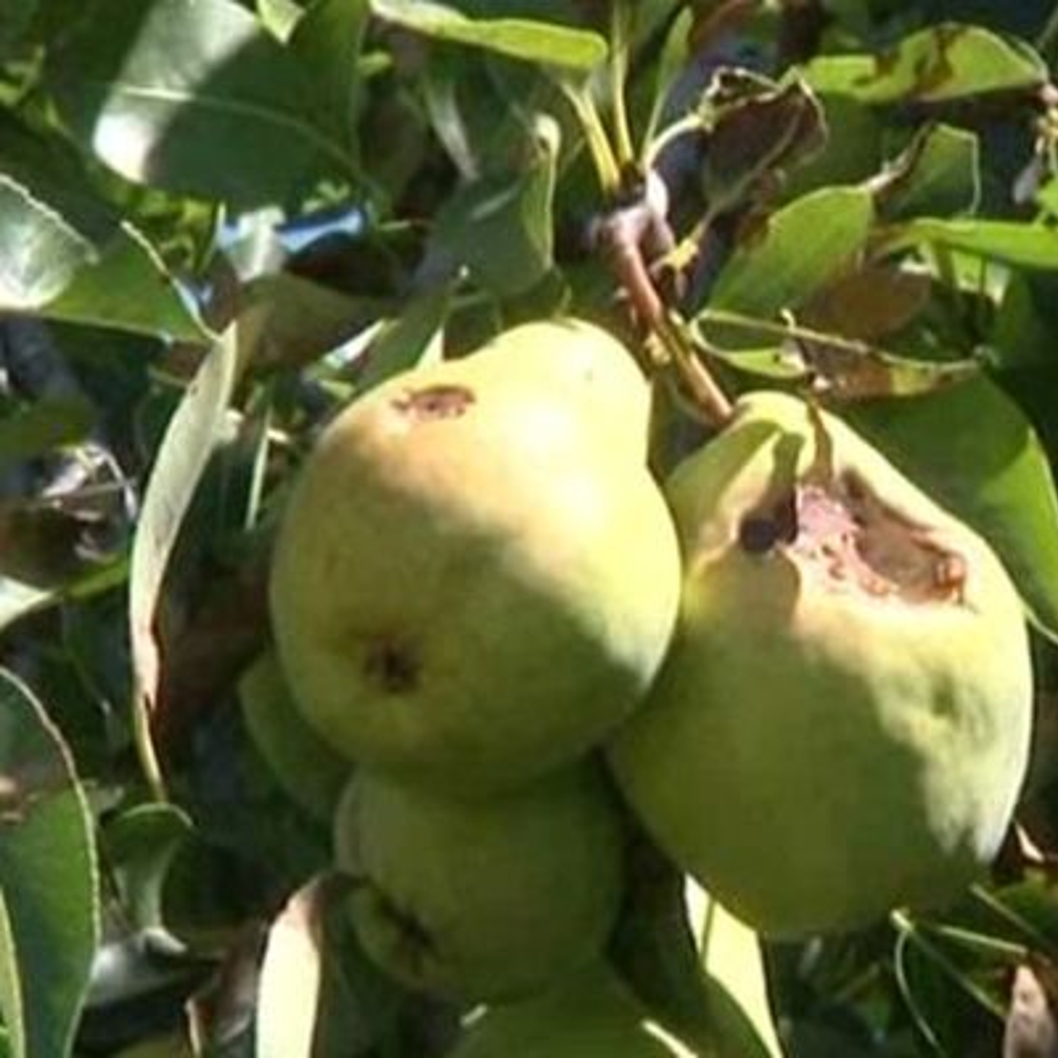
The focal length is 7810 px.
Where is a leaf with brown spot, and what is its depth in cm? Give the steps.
Location: (165, 530)
Opposite edges: (149, 784), (228, 329)
Size in the image = sqrt((228 - 149)^2 + (784 - 329)^2) = 462 px
Actual size ≈ 7.8 cm
Depth = focal length * actual size / size in the image = 7810 * 7.8 / 462 = 131.9 cm
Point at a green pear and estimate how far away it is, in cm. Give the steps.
Location: (826, 681)
Opposite edges: (805, 406), (847, 924)
Size in the image = sqrt((847 - 805)^2 + (924 - 406)^2) = 520 px
Actual size ≈ 8.4 cm
Depth = focal length * actual size / size in the image = 7810 * 8.4 / 520 = 126.2 cm
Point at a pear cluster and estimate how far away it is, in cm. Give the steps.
Location: (625, 675)
Opposite edges: (276, 633), (1027, 723)
Size in the image = sqrt((1027 - 276)^2 + (723 - 633)^2) = 756 px
Actual size ≈ 12.2 cm
Depth = focal length * actual size / size in the image = 7810 * 12.2 / 756 = 126.0 cm
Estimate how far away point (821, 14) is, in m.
1.588
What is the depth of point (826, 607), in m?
1.261
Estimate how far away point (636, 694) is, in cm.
124.5
